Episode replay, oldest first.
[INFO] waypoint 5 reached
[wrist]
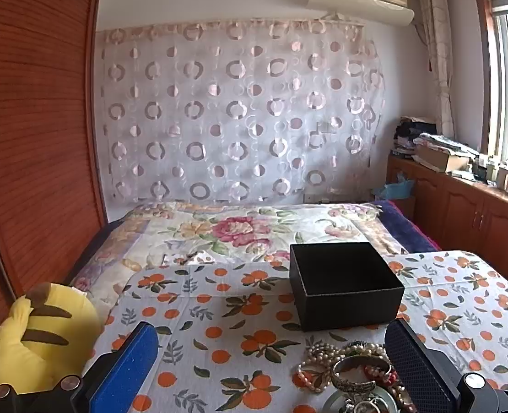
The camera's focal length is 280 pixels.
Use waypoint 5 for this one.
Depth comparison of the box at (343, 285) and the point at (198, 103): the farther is the point at (198, 103).
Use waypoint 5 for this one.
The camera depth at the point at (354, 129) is 2.15 m.
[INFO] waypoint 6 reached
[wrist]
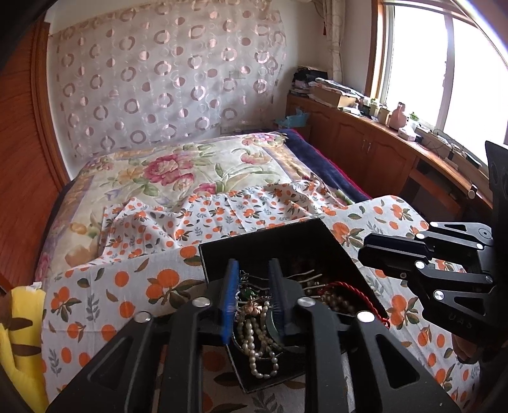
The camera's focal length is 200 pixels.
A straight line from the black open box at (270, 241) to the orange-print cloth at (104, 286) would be 0.21 m long.
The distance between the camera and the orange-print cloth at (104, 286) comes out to 0.18 m.
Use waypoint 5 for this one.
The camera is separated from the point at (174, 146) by 2.13 m.
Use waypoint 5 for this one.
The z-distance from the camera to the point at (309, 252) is 0.41 m.
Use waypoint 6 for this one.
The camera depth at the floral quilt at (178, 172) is 0.89 m.
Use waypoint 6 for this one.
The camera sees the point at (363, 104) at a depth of 1.36 m.
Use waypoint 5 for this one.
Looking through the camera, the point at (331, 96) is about 2.07 m away.
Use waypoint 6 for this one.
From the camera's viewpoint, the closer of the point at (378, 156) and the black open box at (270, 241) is the black open box at (270, 241).
